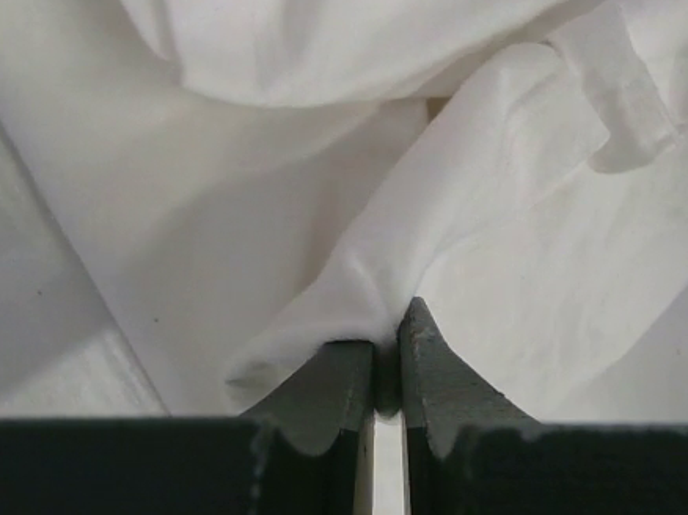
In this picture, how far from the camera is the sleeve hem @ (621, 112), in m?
0.190

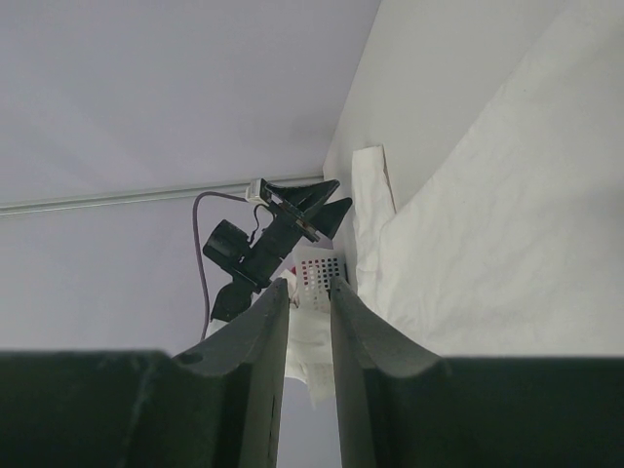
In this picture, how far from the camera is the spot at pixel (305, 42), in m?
0.471

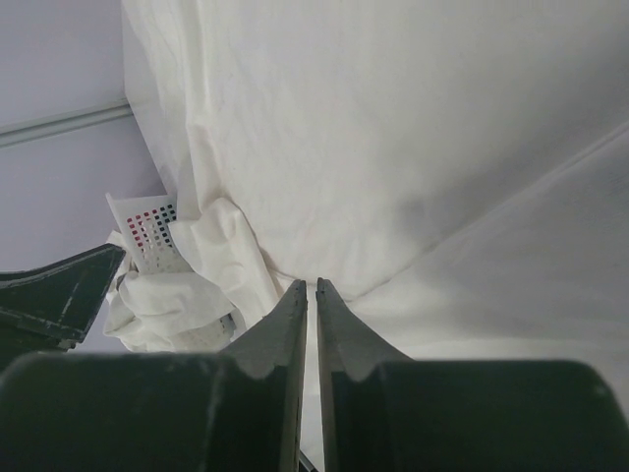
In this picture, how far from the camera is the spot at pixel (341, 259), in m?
0.228

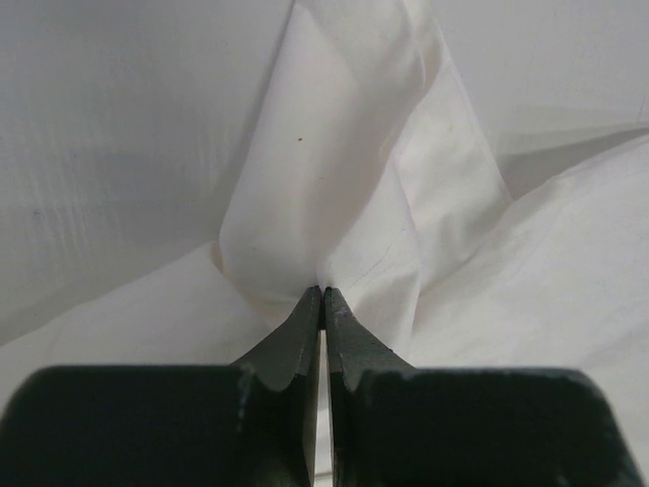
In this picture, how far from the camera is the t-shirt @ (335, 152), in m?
0.158

